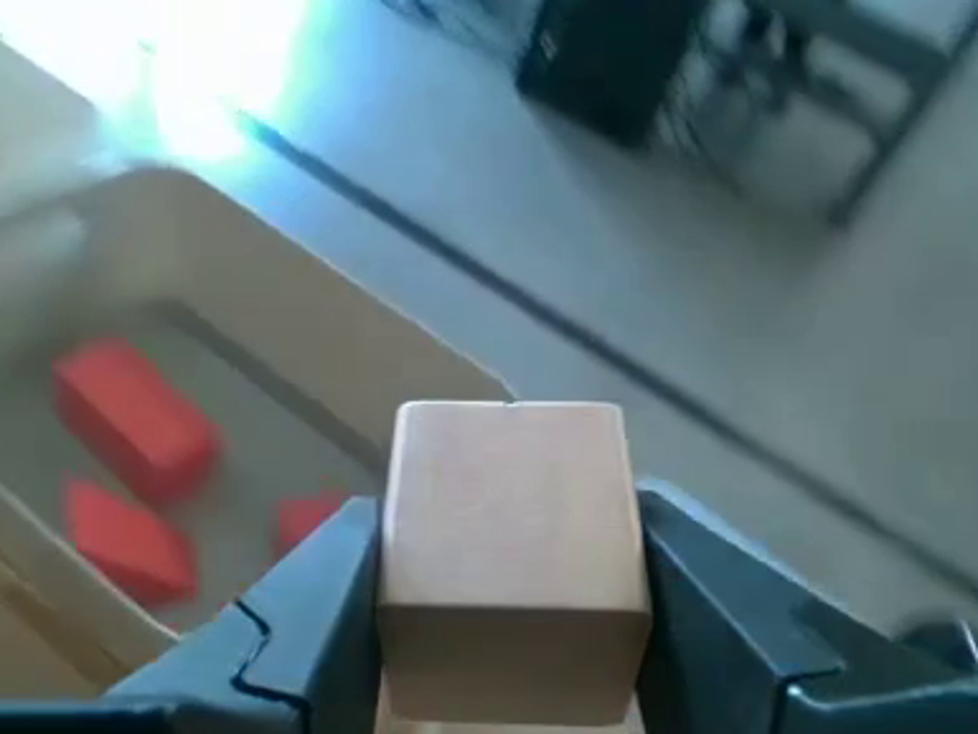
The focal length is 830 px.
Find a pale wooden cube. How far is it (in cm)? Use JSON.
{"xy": [511, 565], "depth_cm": 9.1}
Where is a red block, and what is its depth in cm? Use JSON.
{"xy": [138, 425], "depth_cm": 30.2}
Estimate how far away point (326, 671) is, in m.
0.068
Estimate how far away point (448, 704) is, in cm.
10.0
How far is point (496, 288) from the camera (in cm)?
202.2
